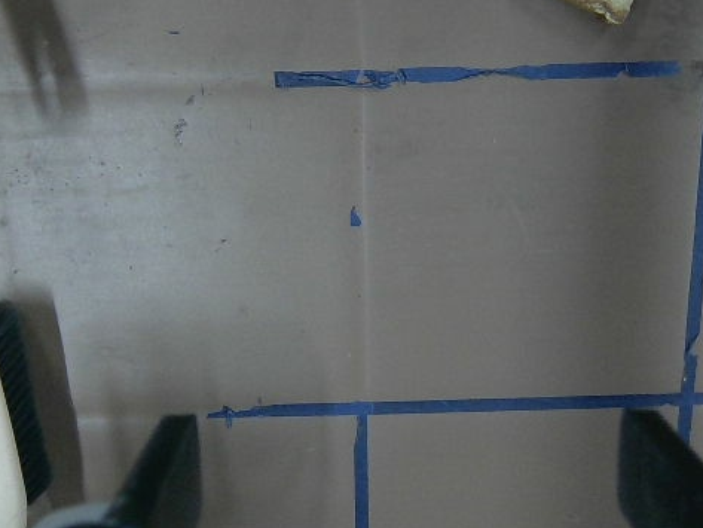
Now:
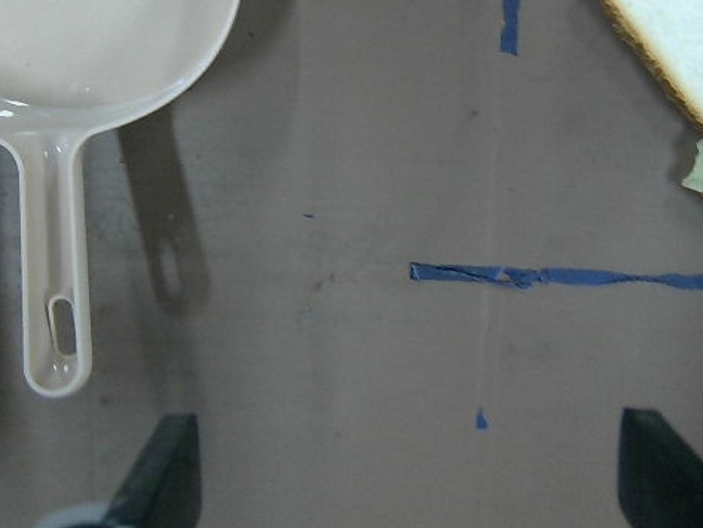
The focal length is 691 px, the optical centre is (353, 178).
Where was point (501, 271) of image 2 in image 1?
[361, 74]
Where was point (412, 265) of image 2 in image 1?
[276, 74]
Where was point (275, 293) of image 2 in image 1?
[151, 109]
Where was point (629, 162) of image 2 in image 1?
out of view
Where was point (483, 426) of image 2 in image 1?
[357, 223]
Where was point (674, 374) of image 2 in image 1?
[531, 162]
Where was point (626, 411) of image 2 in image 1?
[489, 200]
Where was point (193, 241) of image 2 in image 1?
[69, 64]
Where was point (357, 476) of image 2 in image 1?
[246, 278]
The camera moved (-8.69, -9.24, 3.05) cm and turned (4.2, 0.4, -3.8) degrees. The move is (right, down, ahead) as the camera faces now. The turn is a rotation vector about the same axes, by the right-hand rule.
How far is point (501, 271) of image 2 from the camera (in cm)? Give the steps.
Match in image 1: (361, 74)
Lens distortion: small
With the camera's turn undone = (361, 74) rotated by (-4.2, -0.4, 3.8) degrees = (361, 126)
Parallax in y = 126 - 271 = -145 px
Pixels from centre = 126 - 178 = -52 px
Depth = (focal length · move down - pixels from centre · move ahead) / parallax = (691 · (-9.24) - (-52) · 3.05) / (-145) = (-6384.84 - (-158.6)) / (-145) = -6226.24 / (-145) = 42.9 cm
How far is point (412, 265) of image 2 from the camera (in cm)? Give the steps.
Match in image 1: (276, 74)
Lens distortion: small
With the camera's turn undone = (276, 74) rotated by (-4.2, -0.4, 3.8) degrees = (277, 120)
Parallax in y = 120 - 265 = -145 px
Pixels from centre = 120 - 178 = -58 px
Depth = (focal length · move down - pixels from centre · move ahead) / parallax = (691 · (-9.24) - (-58) · 3.05) / (-145) = (-6384.84 - (-176.9)) / (-145) = -6207.94 / (-145) = 42.8 cm
